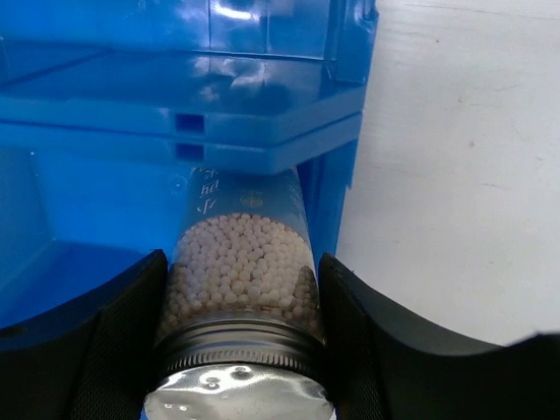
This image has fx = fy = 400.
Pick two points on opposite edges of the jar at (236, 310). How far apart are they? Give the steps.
True span ≈ 4.8 cm
Endpoints: (164, 310), (319, 310)
Span in pixels = 319 − 164 = 155 px
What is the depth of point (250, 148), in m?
0.14
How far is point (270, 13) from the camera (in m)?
0.22
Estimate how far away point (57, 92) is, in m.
0.15
